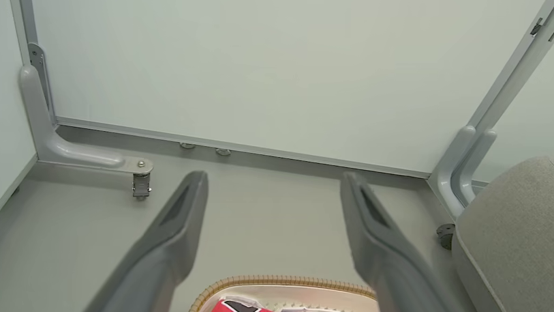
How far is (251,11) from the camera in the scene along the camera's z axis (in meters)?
0.68

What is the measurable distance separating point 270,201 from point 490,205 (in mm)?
472

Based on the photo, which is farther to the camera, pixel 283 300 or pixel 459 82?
pixel 459 82

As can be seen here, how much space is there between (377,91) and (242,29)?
34.0cm

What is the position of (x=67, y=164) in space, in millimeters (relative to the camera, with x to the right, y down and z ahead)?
(-441, 17, 674)

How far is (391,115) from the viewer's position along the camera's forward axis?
83.6cm

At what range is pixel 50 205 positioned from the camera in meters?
0.66

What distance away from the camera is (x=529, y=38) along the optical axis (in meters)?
0.75

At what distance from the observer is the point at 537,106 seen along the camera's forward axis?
33.41 inches

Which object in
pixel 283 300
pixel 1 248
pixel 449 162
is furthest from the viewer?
pixel 449 162

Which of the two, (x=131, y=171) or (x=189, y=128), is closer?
(x=131, y=171)

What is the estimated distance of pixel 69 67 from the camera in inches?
27.98

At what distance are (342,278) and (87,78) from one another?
2.319ft

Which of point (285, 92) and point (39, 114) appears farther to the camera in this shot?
point (285, 92)

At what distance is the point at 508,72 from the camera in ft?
2.60

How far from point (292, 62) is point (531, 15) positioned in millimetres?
510

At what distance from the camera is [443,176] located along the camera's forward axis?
0.93 metres

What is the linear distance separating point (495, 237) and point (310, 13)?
1.819 feet

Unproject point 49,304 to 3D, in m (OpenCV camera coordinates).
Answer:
(-0.375, 0.243, 0.500)

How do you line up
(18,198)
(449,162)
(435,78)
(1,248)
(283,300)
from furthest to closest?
1. (449,162)
2. (435,78)
3. (18,198)
4. (1,248)
5. (283,300)

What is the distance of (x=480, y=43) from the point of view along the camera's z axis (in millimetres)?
750

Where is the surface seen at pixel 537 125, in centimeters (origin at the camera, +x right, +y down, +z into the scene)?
(68.6, -8.1, 88.2)

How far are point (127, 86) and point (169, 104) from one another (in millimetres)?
97
